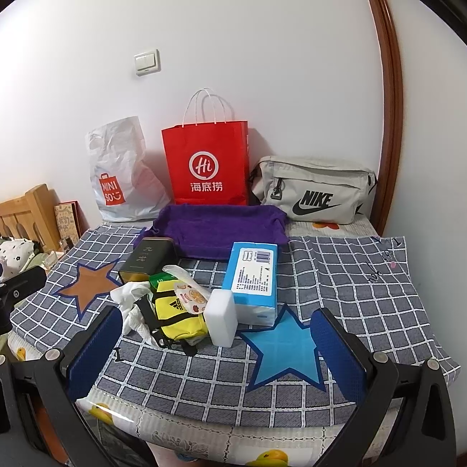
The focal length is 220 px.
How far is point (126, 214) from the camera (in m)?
0.66
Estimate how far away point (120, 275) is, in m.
0.41
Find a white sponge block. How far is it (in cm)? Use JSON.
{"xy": [221, 310], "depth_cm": 27.8}
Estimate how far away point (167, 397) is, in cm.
25.0
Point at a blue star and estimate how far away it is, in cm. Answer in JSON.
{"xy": [285, 347], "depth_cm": 30.3}
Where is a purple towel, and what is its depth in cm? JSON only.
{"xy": [203, 231], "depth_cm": 59.8}
